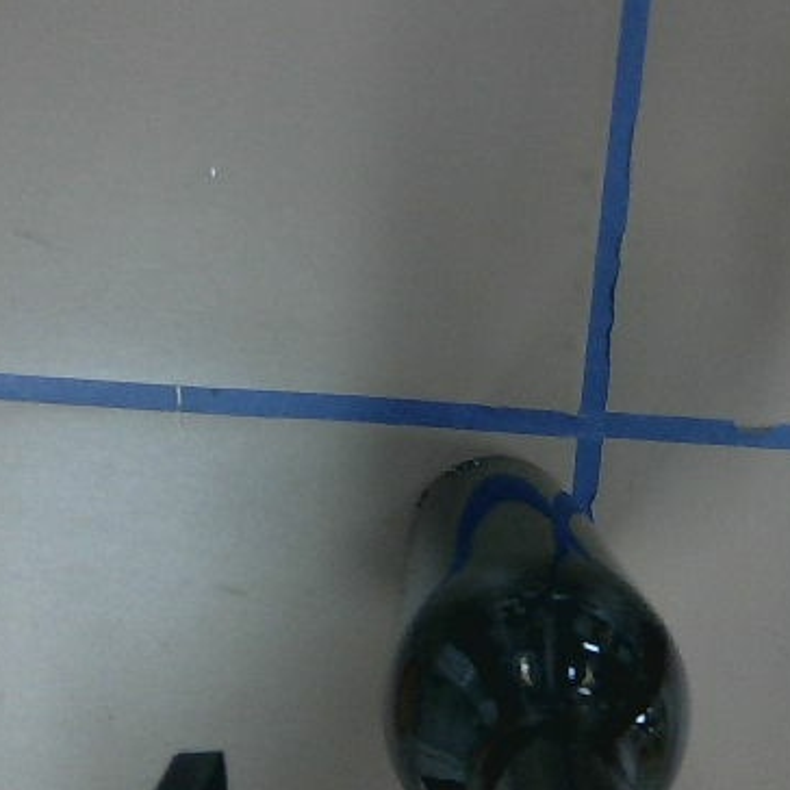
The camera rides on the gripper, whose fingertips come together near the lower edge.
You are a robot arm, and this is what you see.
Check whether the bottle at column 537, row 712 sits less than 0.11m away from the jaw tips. yes
